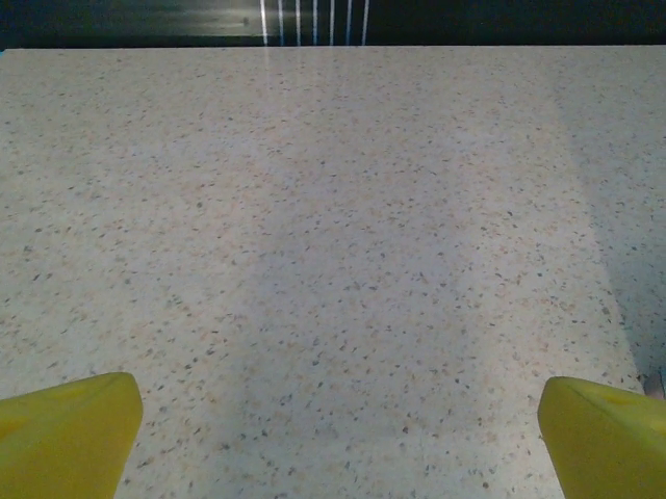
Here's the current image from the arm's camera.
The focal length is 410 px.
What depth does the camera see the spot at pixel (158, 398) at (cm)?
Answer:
18.9 cm.
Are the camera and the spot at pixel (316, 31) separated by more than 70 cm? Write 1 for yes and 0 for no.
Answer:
0
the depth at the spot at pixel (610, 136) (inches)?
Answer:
13.6 in.
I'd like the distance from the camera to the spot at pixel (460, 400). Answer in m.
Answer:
0.193 m.
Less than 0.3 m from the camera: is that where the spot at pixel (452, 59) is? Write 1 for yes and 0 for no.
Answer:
0
